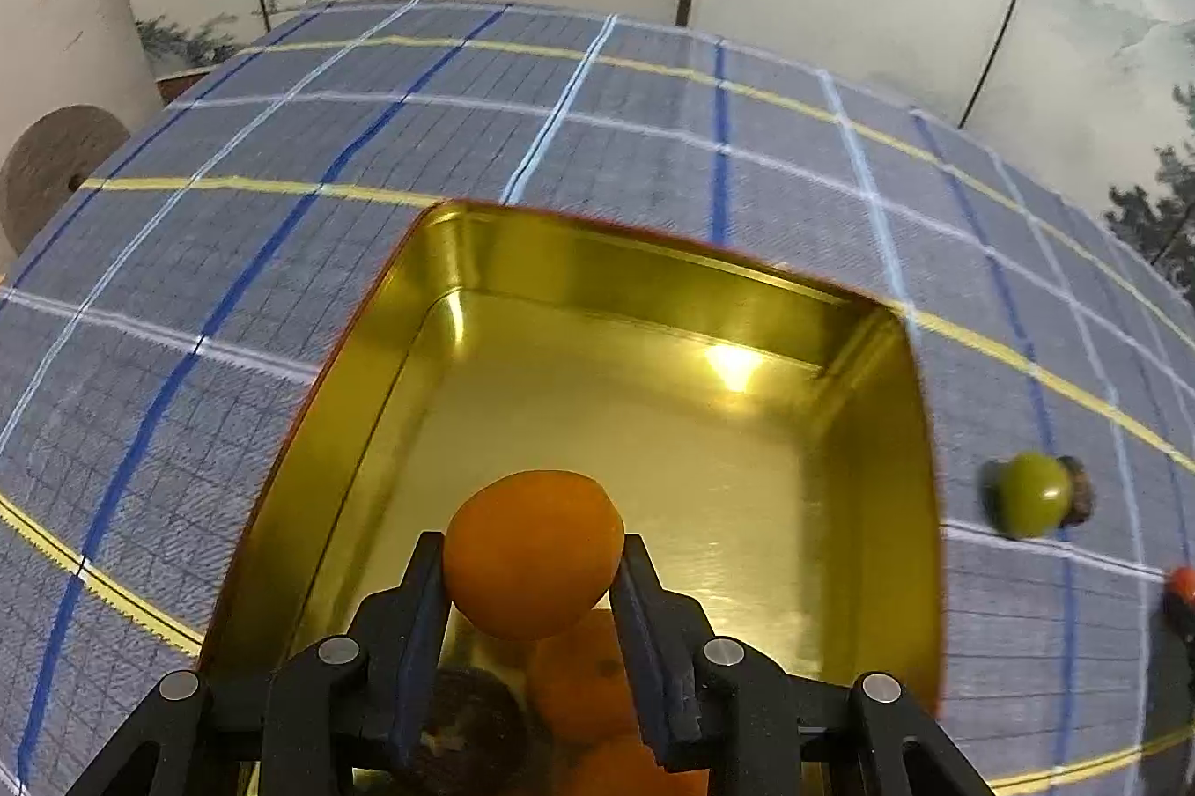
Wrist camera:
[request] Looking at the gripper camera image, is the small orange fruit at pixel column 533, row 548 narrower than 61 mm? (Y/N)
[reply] Y
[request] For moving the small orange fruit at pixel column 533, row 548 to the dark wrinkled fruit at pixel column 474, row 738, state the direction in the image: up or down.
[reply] down
